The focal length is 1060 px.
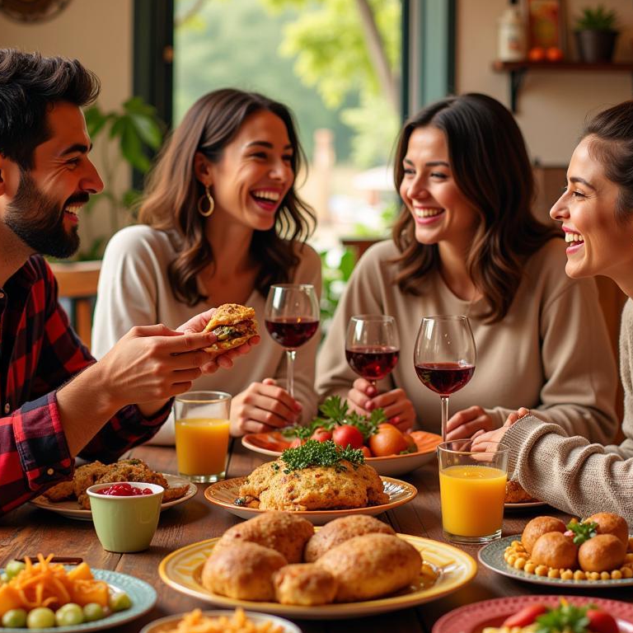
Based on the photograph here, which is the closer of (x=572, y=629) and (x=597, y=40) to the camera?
(x=572, y=629)

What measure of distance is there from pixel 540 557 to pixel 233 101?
179cm

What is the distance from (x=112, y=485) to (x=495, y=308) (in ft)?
4.32

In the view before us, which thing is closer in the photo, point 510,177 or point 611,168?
point 611,168

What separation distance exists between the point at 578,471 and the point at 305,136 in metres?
7.97

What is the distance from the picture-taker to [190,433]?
6.39 feet

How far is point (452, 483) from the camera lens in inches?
62.1

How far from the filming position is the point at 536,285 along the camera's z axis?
8.69 ft

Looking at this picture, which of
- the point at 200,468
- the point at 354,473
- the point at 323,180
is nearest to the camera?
the point at 354,473

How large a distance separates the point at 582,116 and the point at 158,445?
333cm

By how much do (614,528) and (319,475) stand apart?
45cm

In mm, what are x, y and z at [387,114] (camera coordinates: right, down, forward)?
(657, -1857, 9731)

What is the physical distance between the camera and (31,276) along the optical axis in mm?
2075

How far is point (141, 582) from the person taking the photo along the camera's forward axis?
132 cm

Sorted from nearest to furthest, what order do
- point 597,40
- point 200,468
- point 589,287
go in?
point 200,468 < point 589,287 < point 597,40

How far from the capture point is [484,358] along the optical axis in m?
2.63

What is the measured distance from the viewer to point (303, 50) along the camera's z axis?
30.3ft

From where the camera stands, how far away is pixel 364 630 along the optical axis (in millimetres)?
1240

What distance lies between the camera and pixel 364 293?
2.78 m

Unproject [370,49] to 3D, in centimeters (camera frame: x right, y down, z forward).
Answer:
(40, -198, 785)

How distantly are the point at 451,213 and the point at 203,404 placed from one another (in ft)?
3.27

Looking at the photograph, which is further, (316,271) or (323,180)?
(323,180)

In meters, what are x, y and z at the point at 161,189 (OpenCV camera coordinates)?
(-0.42, -0.34, 2.86)
